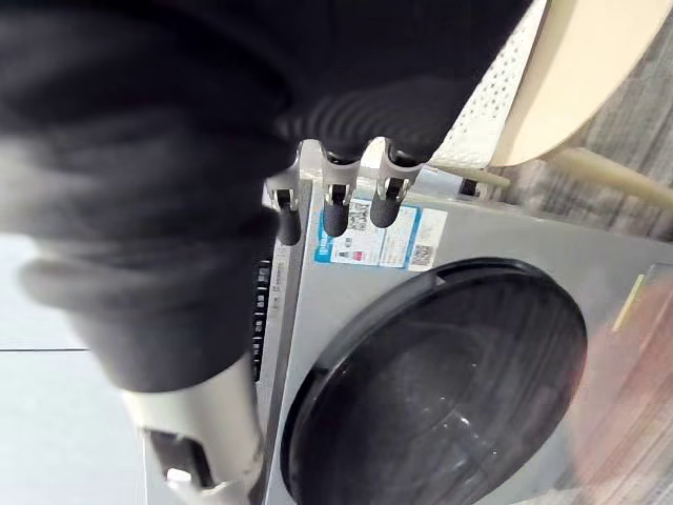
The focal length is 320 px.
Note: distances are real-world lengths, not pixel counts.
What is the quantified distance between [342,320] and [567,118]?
0.30 m

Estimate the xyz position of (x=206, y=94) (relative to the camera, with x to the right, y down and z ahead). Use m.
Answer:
(-0.016, -0.023, 0.043)

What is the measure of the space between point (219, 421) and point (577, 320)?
0.50m

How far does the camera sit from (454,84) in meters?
0.07

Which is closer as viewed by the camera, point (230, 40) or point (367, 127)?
point (230, 40)

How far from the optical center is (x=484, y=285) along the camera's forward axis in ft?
1.12

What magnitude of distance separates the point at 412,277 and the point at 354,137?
279mm

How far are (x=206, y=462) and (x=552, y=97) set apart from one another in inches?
16.75

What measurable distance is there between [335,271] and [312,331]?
65 mm

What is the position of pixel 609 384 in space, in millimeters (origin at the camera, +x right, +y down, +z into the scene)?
(503, 210, 566)

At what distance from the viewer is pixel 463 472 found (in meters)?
0.48

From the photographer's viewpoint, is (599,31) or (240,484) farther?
(599,31)

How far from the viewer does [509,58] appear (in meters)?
0.34

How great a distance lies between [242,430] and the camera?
7.2cm

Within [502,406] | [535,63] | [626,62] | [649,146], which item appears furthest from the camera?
[649,146]

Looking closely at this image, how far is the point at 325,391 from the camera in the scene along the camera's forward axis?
0.32 metres

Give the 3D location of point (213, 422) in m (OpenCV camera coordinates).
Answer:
(-0.024, 0.032, 0.066)

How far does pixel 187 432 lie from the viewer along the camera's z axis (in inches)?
2.53

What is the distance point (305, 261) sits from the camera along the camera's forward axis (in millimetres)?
286

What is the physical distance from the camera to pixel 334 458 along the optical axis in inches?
14.56

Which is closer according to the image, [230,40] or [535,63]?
[230,40]

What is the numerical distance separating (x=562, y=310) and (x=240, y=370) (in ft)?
1.49

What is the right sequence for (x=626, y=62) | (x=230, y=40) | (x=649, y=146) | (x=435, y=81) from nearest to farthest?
1. (x=230, y=40)
2. (x=435, y=81)
3. (x=626, y=62)
4. (x=649, y=146)
